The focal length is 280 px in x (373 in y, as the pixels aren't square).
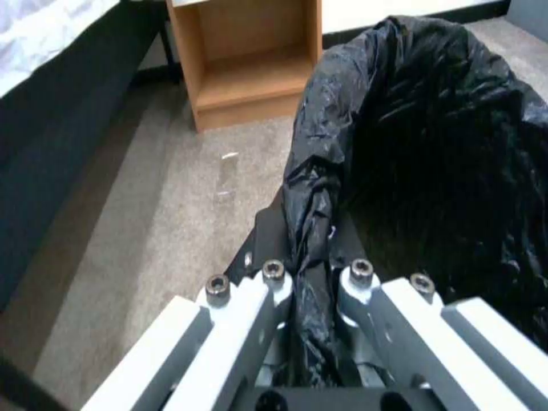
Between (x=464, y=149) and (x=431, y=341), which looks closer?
(x=431, y=341)

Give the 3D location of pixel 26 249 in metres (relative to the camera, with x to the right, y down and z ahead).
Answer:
(-0.318, 0.041, 0.354)

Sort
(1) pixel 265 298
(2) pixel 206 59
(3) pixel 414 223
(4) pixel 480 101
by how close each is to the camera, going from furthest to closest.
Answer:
(2) pixel 206 59, (3) pixel 414 223, (4) pixel 480 101, (1) pixel 265 298

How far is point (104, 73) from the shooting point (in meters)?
0.563

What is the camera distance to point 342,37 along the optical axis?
1.156 m

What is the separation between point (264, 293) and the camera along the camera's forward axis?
0.084 meters

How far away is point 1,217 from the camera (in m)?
0.322

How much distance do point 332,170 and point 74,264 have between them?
69.7 centimetres

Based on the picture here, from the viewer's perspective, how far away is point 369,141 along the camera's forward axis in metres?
0.175

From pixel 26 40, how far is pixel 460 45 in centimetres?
43.0

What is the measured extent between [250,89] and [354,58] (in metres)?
0.789

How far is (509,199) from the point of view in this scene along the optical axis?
194mm

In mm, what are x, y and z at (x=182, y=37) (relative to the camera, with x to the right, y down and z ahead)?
(-255, -352, 768)

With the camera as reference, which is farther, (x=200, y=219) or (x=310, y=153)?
(x=200, y=219)

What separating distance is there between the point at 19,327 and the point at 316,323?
688 millimetres

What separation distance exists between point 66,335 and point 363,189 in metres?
0.583

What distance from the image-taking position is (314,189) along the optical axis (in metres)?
0.108

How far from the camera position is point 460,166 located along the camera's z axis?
195 mm

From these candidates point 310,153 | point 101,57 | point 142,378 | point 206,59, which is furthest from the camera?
point 206,59

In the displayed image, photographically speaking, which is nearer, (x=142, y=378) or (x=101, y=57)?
(x=142, y=378)

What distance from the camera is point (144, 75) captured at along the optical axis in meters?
1.184

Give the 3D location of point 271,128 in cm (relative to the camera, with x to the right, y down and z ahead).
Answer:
(-0.9, -18.1, 86.1)

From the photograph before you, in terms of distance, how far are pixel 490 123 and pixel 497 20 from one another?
138.7 cm
